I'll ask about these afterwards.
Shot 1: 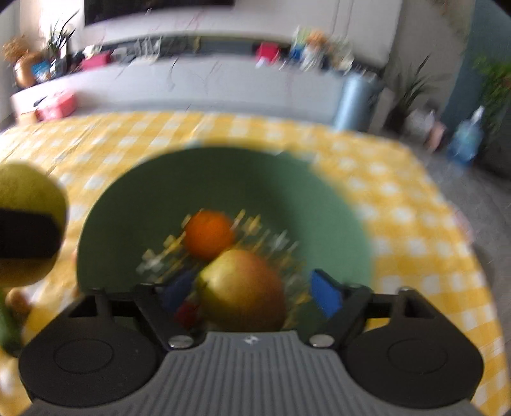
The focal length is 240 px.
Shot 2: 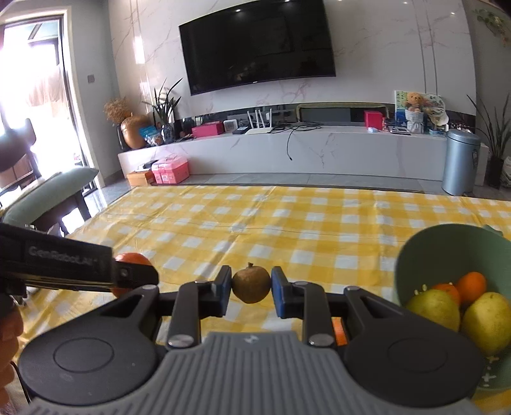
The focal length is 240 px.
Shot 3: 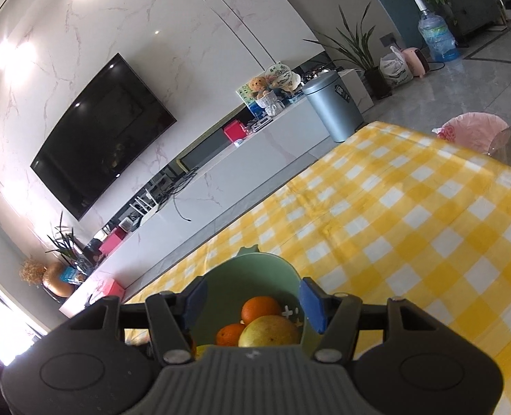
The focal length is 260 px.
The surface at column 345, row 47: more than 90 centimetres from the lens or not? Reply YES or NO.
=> YES
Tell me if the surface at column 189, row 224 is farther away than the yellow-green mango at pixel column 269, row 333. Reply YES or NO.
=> YES
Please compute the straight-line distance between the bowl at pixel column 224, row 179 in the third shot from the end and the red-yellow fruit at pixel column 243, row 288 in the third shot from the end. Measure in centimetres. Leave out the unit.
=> 13
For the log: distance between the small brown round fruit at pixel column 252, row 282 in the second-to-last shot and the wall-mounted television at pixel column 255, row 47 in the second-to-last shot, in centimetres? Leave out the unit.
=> 185
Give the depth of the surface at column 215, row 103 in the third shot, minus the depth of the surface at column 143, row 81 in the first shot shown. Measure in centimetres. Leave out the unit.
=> 37
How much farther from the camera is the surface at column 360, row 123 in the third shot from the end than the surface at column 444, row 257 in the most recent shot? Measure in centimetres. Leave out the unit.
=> 108
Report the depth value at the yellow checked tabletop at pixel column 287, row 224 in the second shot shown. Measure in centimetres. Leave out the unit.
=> 40
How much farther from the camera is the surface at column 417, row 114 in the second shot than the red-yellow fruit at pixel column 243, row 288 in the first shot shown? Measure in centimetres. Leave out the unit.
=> 114
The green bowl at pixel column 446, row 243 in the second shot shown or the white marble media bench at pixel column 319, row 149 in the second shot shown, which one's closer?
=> green bowl
